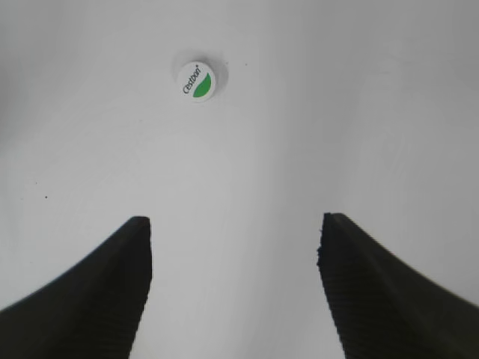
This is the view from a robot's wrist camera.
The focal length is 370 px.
Question: where's the cap at [196, 80] from the tool tip, lateral vertical and depth
Answer: 2.8cm left / 1.7cm up / 18.3cm forward

